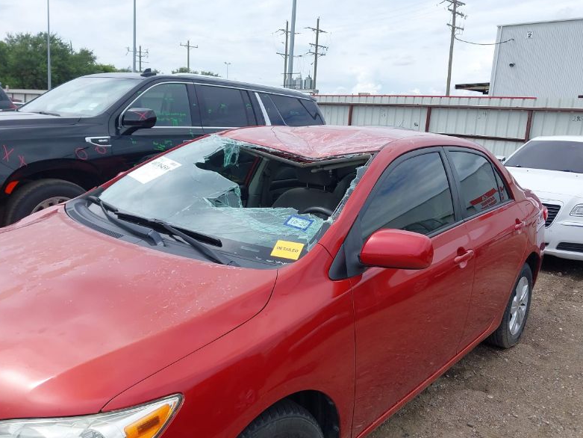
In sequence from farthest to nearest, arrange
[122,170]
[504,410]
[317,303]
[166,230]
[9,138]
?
[122,170], [9,138], [504,410], [166,230], [317,303]

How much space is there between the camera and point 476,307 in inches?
117

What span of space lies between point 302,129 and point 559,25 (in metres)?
31.5

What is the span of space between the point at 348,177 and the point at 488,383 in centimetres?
187

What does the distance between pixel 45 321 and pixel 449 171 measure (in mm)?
2250

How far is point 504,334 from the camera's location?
363cm

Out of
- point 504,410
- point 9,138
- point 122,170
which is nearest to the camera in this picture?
point 504,410

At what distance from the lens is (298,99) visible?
6578 mm

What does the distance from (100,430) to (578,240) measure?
5.78m

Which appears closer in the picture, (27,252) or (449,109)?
(27,252)

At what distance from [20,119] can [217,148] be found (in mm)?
2564

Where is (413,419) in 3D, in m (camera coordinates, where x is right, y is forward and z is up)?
(0.70, 2.84, -1.16)

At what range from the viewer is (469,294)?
9.22 feet

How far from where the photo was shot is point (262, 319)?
168cm

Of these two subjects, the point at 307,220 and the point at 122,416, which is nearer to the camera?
the point at 122,416

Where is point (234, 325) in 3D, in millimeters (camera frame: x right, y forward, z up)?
(-190, 1623, -351)

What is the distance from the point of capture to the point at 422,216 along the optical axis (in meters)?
2.58

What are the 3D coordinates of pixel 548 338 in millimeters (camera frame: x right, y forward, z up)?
(2141, 4093, -999)

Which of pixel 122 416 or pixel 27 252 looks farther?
pixel 27 252

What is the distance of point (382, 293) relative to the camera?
213cm

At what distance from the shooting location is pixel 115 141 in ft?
15.7

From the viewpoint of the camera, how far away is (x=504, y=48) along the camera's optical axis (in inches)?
1223

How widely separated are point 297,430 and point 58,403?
2.62 feet
